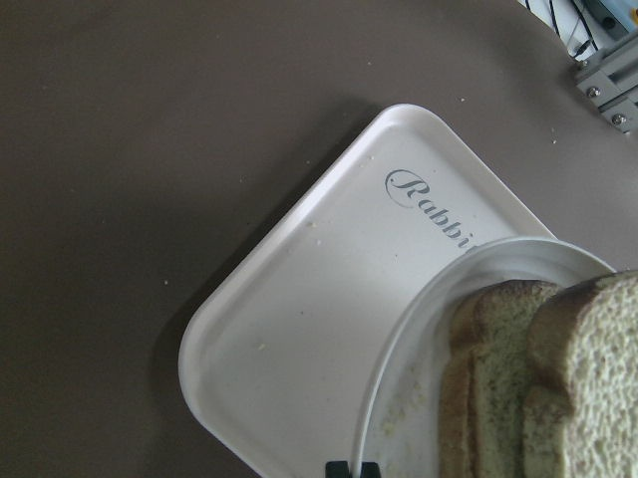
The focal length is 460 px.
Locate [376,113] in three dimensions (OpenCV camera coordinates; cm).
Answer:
(3.2, -7.3, 26.4)

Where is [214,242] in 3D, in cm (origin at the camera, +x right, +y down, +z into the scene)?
(-4.5, 0.0, 19.9)

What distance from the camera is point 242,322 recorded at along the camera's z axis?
190 millimetres

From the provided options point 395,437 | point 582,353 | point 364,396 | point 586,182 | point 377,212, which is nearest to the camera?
point 582,353

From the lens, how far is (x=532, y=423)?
0.457 feet

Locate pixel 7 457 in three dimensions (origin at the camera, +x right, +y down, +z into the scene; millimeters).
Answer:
(-99, 69, 147)

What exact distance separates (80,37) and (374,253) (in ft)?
0.542

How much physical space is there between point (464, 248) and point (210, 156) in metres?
0.143

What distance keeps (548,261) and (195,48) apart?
0.191 m

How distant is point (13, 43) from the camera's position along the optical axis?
0.189 metres

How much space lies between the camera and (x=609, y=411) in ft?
0.438

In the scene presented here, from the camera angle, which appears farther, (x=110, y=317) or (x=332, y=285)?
(x=332, y=285)

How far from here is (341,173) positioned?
0.768 ft

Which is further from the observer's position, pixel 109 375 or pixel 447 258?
pixel 447 258

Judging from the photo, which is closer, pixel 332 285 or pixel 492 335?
pixel 492 335

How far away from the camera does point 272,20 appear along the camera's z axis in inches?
9.95

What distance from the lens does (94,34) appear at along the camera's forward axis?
206mm

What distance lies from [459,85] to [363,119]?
0.290ft

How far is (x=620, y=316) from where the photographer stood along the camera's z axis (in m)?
0.142

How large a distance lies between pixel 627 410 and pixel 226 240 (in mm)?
155

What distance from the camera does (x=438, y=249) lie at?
0.248 meters

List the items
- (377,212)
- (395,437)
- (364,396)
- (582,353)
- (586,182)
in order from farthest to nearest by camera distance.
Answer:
(586,182) → (377,212) → (364,396) → (395,437) → (582,353)

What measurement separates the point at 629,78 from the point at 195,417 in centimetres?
36.9
